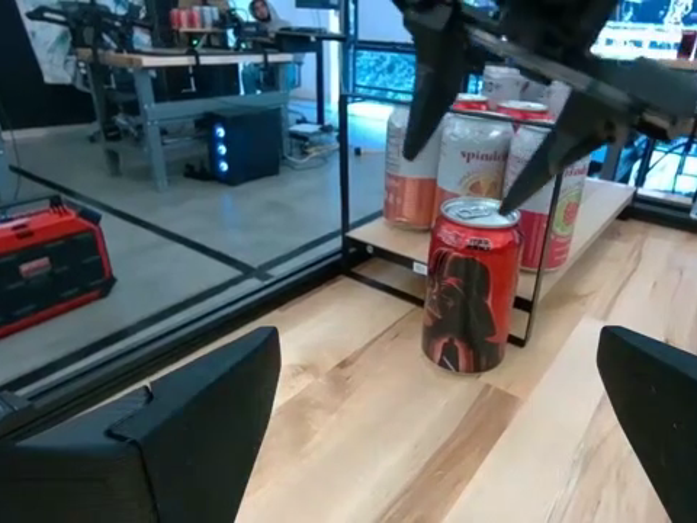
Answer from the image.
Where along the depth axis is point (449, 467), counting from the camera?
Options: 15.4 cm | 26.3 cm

26.3 cm

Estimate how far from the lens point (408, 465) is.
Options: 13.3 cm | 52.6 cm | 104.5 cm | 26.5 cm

26.5 cm

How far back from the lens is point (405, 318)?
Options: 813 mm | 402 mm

402 mm

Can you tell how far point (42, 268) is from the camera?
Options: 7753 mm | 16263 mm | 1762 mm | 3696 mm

1762 mm

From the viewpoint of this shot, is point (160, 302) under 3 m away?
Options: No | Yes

Yes

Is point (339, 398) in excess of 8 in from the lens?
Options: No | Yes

Yes

